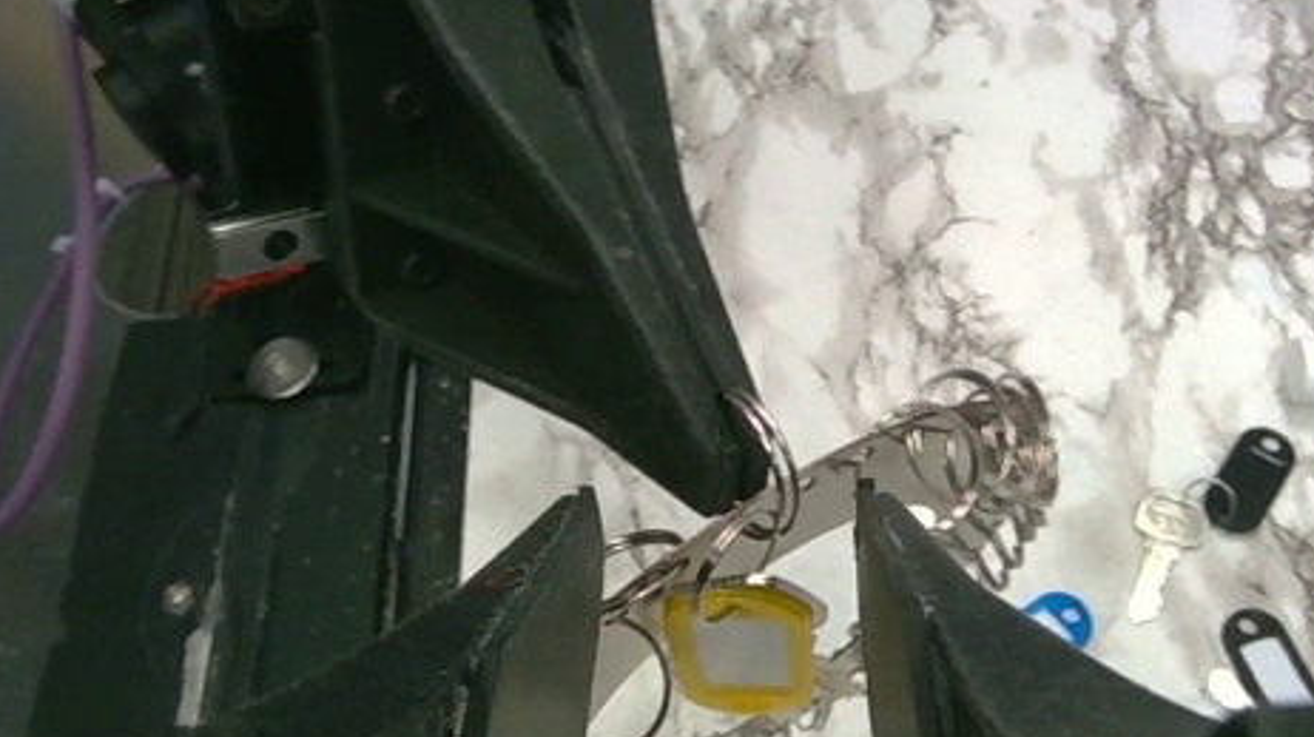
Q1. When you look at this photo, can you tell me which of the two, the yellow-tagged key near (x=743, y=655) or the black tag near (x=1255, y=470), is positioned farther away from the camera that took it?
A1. the black tag

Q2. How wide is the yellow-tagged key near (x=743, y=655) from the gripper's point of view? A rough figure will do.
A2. approximately 2 cm

